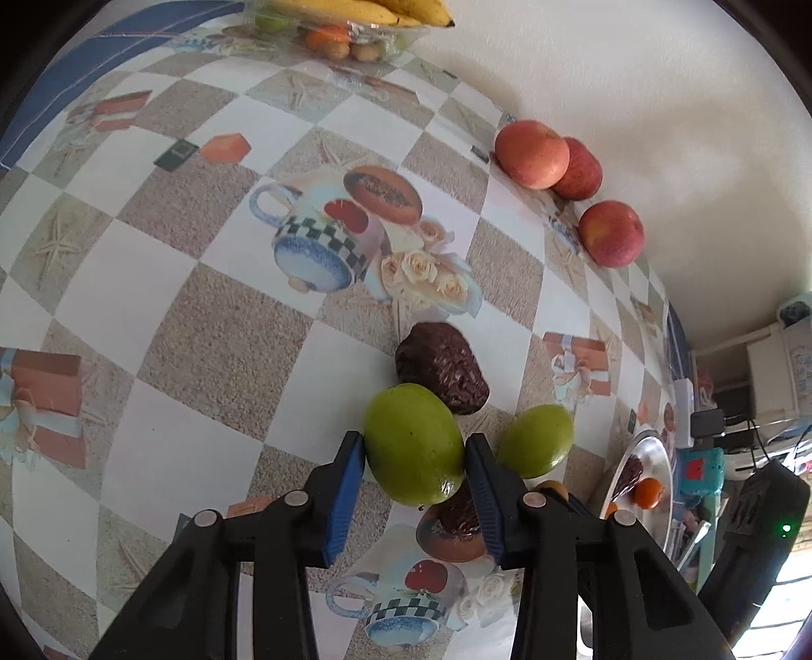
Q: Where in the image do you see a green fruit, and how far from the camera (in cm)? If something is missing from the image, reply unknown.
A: 414,450, 10.4 cm
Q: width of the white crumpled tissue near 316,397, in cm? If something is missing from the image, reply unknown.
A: unknown
